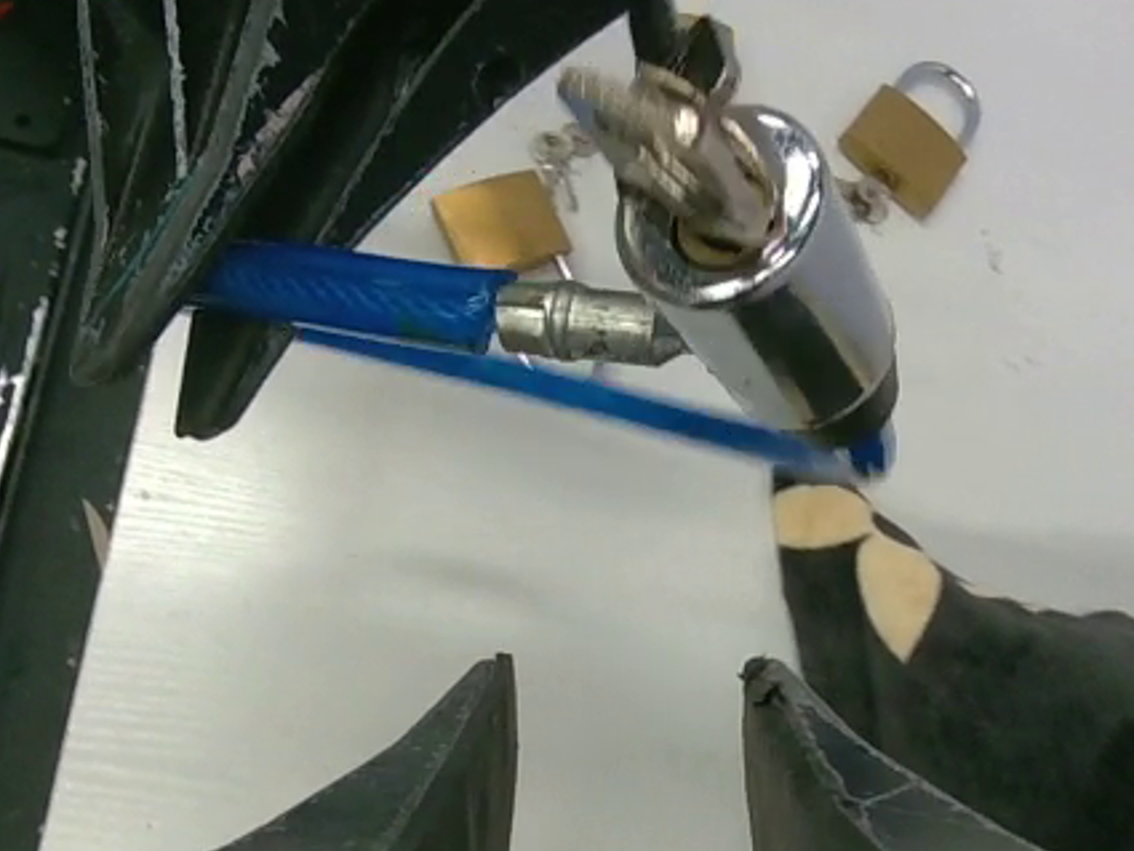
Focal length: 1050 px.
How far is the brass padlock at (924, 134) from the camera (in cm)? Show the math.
Physical span: about 6.5 cm
Edge pixels: (875, 93), (961, 165)
Span in pixels = sqrt((961 - 875)^2 + (165 - 93)^2) = 112 px
Distance from the camera = focal length * physical span / span in pixels = 1050 * 6.5 / 112 = 60.9 cm
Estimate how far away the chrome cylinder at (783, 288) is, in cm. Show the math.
Physical span: about 2.3 cm
Edge pixels: (699, 358), (856, 229)
Span in pixels = sqrt((856 - 699)^2 + (358 - 229)^2) = 203 px
Distance from the camera = focal length * physical span / span in pixels = 1050 * 2.3 / 203 = 11.9 cm
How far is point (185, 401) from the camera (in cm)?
18.1
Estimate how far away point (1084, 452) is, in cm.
60.6
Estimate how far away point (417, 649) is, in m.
0.463
